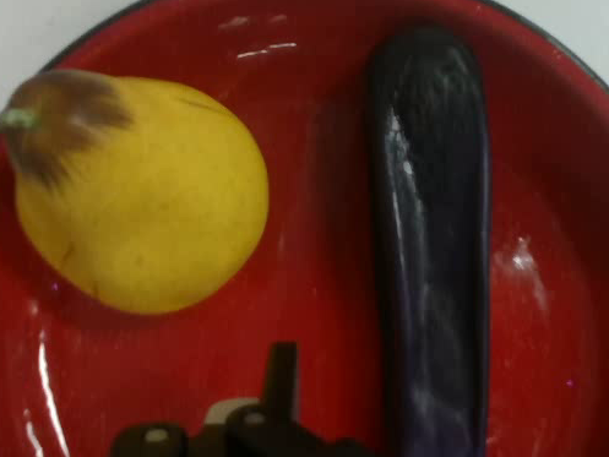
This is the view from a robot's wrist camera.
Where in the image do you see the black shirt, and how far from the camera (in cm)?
I don't see the black shirt anywhere in the frame.
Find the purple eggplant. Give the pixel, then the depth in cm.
(431, 244), 23.1cm
